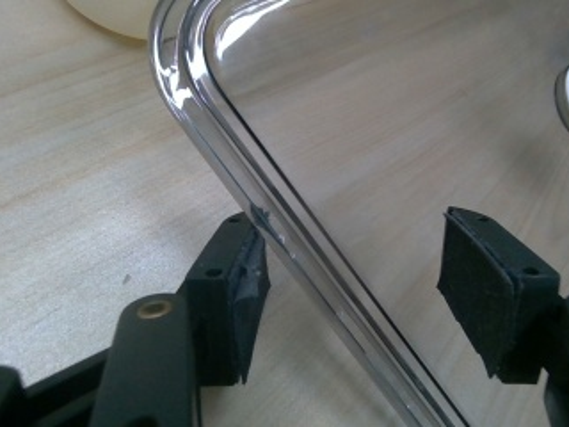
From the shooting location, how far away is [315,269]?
0.392 ft

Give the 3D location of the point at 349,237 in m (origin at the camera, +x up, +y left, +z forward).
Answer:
(-0.008, -0.022, 0.129)

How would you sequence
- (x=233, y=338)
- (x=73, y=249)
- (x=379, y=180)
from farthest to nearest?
(x=379, y=180), (x=73, y=249), (x=233, y=338)

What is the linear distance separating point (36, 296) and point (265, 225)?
0.196ft

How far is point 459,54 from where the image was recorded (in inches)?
8.08

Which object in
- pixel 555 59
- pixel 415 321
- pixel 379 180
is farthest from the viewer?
pixel 555 59

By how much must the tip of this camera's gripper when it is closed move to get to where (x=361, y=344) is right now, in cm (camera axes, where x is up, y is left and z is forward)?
(-3.2, -0.4, 0.2)

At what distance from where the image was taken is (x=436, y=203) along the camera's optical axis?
151 millimetres

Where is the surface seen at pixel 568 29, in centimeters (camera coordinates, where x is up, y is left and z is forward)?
(14.6, -22.4, 28.5)

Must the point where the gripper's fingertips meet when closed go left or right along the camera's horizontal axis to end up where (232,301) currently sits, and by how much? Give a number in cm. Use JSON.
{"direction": "left", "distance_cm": 2.9}

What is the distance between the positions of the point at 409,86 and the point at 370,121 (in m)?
0.038

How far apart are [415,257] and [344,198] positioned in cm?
3.3

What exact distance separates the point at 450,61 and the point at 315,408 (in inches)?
7.23

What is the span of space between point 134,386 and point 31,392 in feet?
0.064

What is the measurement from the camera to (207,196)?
11.8 cm

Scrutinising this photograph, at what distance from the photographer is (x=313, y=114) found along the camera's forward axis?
147mm

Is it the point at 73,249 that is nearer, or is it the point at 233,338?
the point at 233,338

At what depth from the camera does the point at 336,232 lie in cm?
12.8

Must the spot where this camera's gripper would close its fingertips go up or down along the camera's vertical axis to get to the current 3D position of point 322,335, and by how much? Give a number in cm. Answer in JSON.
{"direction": "down", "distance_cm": 2.8}

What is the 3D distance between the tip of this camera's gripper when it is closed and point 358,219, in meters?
0.023

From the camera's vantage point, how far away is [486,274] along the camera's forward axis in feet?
0.245

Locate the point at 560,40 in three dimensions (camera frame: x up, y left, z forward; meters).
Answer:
(0.130, -0.207, 0.269)

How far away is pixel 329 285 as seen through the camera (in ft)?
0.391

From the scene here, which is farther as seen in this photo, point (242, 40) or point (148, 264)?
point (242, 40)

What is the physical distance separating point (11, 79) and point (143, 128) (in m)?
0.035

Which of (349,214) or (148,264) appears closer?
(148,264)

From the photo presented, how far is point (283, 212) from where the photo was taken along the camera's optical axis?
0.408 ft
